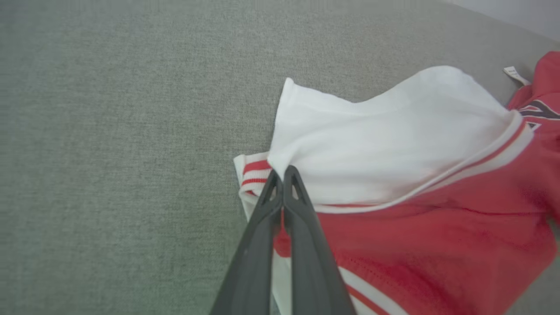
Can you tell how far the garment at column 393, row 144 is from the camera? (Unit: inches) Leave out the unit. 6.2
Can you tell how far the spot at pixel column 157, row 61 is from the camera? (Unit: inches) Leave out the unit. 5.6
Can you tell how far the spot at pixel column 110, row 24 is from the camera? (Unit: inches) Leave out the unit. 5.8
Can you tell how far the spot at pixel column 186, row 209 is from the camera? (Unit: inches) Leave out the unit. 4.5
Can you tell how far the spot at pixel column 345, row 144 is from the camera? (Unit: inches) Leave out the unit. 5.8
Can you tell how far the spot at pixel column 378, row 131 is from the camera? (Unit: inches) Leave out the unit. 6.3
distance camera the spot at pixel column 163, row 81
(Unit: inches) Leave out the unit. 5.4
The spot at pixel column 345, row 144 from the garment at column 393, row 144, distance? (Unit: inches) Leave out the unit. 1.6
